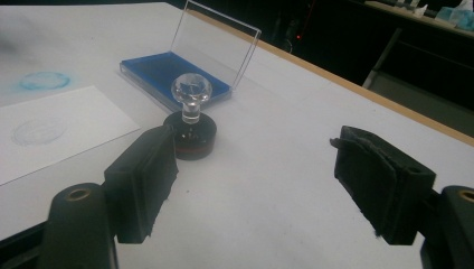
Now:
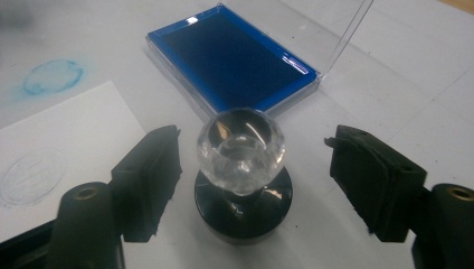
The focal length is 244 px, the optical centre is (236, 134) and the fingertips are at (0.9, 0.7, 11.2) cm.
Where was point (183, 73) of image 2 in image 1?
[149, 82]
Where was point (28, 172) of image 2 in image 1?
[36, 128]
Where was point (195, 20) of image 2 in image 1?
[153, 58]
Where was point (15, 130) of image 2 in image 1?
[19, 107]
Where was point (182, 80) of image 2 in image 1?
[148, 87]
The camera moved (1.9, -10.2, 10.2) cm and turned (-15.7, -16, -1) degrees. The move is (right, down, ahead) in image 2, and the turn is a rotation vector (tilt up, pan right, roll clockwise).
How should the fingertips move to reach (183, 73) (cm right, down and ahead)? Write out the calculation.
Same point in image 1: (149, 82)
Lens distortion: small
Without the rotation = (149, 82) rotated by (15.7, 16, 1) degrees = (218, 10)
Parallax in y = 10 − 73 = -63 px
Pixels from centre = 10 − 134 = -124 px
Depth = (focal length × move down − pixels from centre × move ahead) ÷ parallax = (244 × (-10.2) − (-124) × 10.2) ÷ (-63) = (-2488.8 − (-1264.8)) ÷ (-63) = -1224 ÷ (-63) = 19.4 cm
Right of the camera = (x − centre x) × depth ÷ focal length = (183 − 236) × 19.4 ÷ 244 = -4.2 cm
Down from the camera = (y − centre y) × depth ÷ focal length = (73 − 134) × 19.4 ÷ 244 = -4.8 cm
From the fingertips = (right, down, depth) − fingertips = (-4.2, -4.8, 19.4) − (0.9, 0.7, 11.2) = (-5.1, -5.5, 8.2) cm
Between the fingers? no
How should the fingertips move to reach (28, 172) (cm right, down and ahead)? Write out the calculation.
Same point in image 1: (36, 128)
Lens distortion: small
Without the rotation = (36, 128) rotated by (15.7, 16, 1) degrees = (126, 63)
Parallax in y = 63 − 172 = -109 px
Pixels from centre = 63 − 134 = -71 px
Depth = (focal length × move down − pixels from centre × move ahead) ÷ parallax = (244 × (-10.2) − (-71) × 10.2) ÷ (-109) = (-2488.8 − (-724.2)) ÷ (-109) = -1764.6 ÷ (-109) = 16.2 cm
Right of the camera ≈ -14.0 cm
Down from the camera ≈ 2.5 cm
From the fingertips = (right, down, depth) − fingertips = (-14.0, 2.5, 16.2) − (0.9, 0.7, 11.2) = (-14.9, 1.8, 5.0) cm
Between the fingers? no
